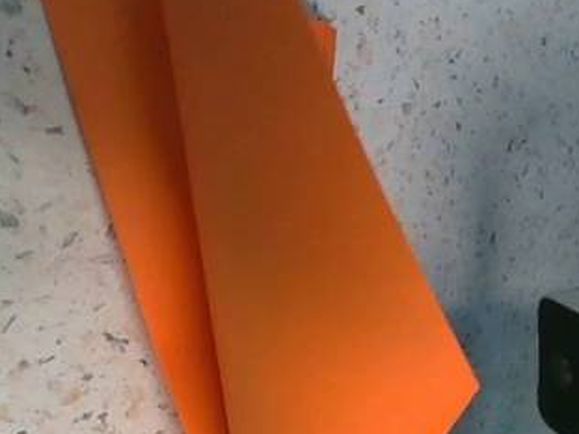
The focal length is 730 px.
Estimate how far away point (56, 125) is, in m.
0.128
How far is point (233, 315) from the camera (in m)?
0.144
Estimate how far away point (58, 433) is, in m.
0.144
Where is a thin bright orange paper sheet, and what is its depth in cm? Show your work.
Pixel: (319, 377)
Edges: (153, 340), (411, 252)
Span in pixels = √((411 − 153)² + (340 − 252)²) = 273 px
Real span ≈ 5.7 cm
Distance = focal length × real span ÷ span in pixels = 730 × 5.7 ÷ 273 = 15.2 cm
